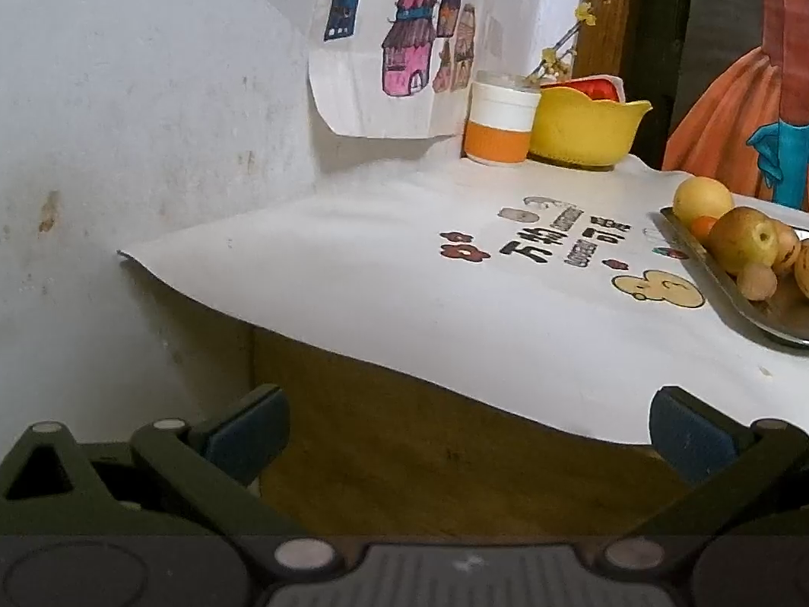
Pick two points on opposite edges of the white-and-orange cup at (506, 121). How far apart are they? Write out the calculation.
True size ≈ 7.7 cm
Edges: (468, 115), (531, 125)
Apparent size = √((531 - 468)² + (125 - 115)²) = 64 px
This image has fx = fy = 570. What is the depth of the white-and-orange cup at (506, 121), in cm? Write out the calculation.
Distance from the camera = focal length · true size / apparent size = 570 · 7.7 / 64 = 68.6 cm
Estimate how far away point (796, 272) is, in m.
0.368
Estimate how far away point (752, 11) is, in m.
0.937
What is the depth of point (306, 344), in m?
0.218
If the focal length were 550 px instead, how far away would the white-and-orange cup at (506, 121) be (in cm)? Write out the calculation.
Distance from the camera = focal length · true size / apparent size = 550 · 7.7 / 64 = 66.2 cm
